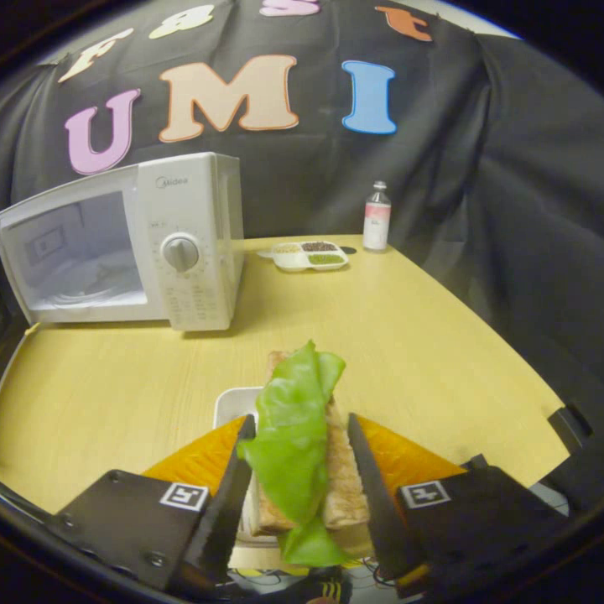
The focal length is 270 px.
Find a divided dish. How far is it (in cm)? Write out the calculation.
Position in the image: (308, 254)
Edge pixels: (267, 258), (346, 254)
Size in the image = sqrt((346 - 267)^2 + (258 - 254)^2) = 79 px
Physical size: about 17.7 cm
Depth = focal length * physical size / size in the image = 270 * 17.7 / 79 = 60.5 cm
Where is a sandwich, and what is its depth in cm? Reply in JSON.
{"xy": [291, 403], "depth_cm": 12.3}
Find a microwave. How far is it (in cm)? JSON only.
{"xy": [181, 210], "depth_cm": 25.7}
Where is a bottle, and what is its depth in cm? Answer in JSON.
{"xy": [377, 216], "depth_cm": 57.9}
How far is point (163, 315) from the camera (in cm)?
35.7
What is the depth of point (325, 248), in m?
0.62
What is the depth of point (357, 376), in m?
0.30
